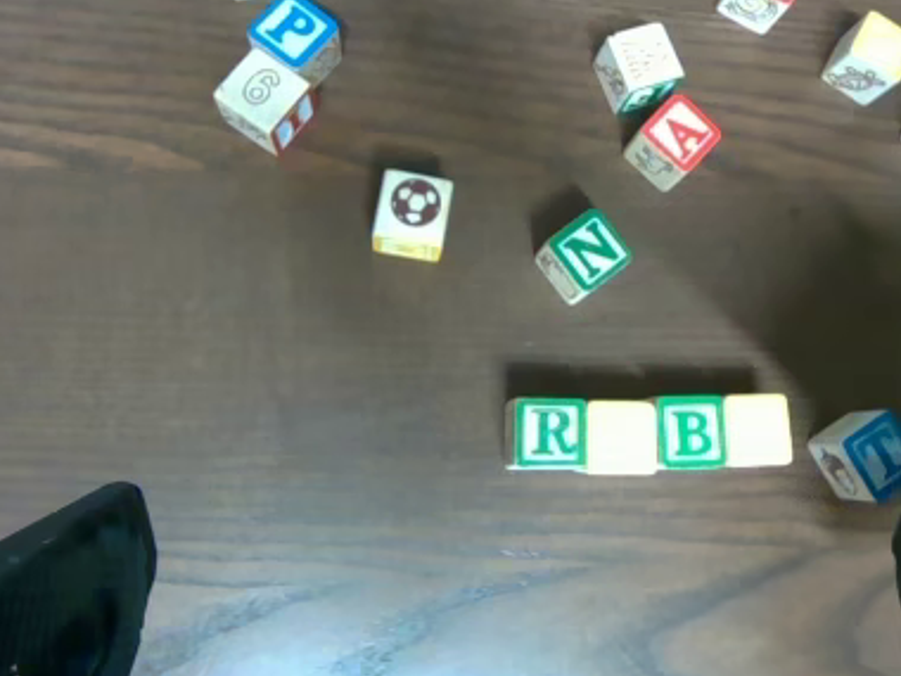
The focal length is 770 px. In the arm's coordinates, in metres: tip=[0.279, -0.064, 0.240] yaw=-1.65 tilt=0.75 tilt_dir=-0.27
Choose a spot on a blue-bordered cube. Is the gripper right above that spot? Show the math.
Blue-bordered cube: pixel (292, 32)
Where the gripper would land: (409, 489)
Error right in the picture ≈ -0.062 m
Error up in the picture ≈ 0.193 m
Picture right, in the arm's axes = (cos(yaw), sin(yaw)) = (cos(-1.65), sin(-1.65)) = (-0.079, -0.997)
Picture up, in the arm's axes = (-sin(yaw), cos(yaw)) = (0.997, -0.079)
Move = error right · picture right + error up · picture up = -0.062 · (-0.079, -0.997) + 0.193 · (0.997, -0.079) = (0.197, 0.047) m
New position = tip + move = (0.279, -0.064) + (0.197, 0.047) = (0.476, -0.017) m
Distance to move = √(0.197² + 0.047²) = 0.203 m
Lined up (within 0.02 m)? 0.203 ≥ 0.02, so no
